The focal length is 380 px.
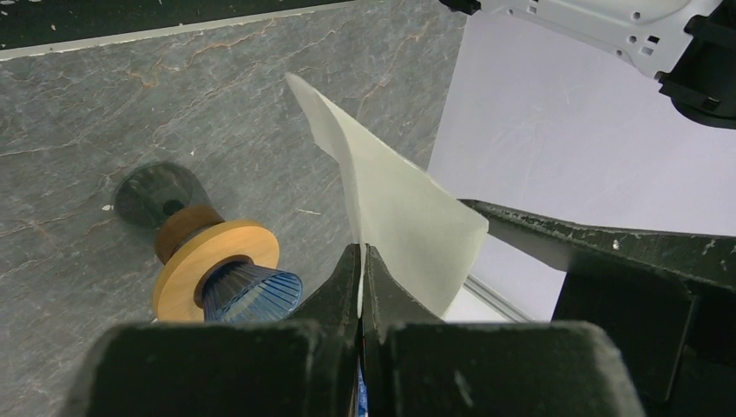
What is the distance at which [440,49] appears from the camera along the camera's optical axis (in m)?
0.666

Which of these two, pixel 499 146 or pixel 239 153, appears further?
pixel 499 146

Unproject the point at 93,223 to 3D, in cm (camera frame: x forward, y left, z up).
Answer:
(36.6, 27.0, -1.4)

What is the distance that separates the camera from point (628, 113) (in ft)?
2.021

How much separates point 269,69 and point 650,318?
409 millimetres

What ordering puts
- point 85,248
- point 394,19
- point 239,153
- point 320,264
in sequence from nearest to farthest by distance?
1. point 85,248
2. point 239,153
3. point 394,19
4. point 320,264

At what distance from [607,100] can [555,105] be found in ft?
0.277

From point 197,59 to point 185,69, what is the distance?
0.051ft

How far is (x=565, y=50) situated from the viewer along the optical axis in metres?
0.640

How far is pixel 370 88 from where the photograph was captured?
0.576 metres

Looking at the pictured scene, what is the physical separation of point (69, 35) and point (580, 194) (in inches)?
31.18

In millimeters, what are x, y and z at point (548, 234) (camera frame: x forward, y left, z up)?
(136, -67, -9)

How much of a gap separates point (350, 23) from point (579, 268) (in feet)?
1.406

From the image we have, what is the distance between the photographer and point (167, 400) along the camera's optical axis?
0.030m

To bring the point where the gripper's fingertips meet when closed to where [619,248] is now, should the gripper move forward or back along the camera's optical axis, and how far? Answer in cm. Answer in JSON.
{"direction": "back", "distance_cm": 2.4}

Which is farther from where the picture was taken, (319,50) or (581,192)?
(581,192)

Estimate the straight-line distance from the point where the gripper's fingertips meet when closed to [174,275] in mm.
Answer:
204

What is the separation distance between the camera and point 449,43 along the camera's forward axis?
680 millimetres

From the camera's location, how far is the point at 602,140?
660 mm

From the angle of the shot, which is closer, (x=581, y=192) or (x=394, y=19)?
(x=394, y=19)

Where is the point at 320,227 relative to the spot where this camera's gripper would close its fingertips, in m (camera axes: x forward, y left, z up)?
(0.537, 0.082, -0.015)

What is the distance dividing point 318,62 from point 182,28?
0.174 m

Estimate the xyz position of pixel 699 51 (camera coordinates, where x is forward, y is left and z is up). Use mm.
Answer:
(280, -251, 119)

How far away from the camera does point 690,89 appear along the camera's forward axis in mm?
294

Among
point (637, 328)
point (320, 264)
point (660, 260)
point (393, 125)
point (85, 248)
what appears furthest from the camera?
point (320, 264)

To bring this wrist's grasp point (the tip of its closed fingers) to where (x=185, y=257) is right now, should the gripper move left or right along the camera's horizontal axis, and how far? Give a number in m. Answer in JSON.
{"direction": "left", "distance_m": 0.138}

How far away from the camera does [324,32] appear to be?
45.4 centimetres
